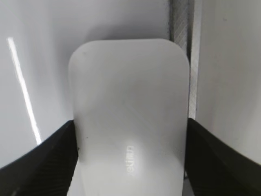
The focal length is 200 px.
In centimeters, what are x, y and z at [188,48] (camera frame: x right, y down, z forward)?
(3.5, -2.6, 12.5)

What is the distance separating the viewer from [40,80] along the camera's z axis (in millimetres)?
143

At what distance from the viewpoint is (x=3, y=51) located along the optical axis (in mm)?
137

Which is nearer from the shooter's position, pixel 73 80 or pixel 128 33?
pixel 73 80

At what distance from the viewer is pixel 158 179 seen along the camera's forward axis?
4.52 inches

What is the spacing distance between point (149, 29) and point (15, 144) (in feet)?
0.466

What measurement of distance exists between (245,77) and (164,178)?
0.280ft

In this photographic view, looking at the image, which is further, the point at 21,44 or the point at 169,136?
the point at 21,44

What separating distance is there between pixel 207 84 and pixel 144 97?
6.2cm

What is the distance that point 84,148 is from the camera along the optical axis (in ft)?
0.361

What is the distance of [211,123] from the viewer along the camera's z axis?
15.2 cm

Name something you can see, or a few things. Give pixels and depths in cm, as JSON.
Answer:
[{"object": "eraser", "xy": [129, 118], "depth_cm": 10.4}]

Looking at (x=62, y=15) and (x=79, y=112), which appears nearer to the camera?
(x=79, y=112)

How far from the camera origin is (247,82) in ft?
0.452

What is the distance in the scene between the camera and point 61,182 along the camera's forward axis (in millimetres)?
90

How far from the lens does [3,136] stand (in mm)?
165

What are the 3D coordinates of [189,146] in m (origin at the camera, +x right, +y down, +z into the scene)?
(0.031, 0.030, 0.106)

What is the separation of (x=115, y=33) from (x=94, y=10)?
0.018 metres
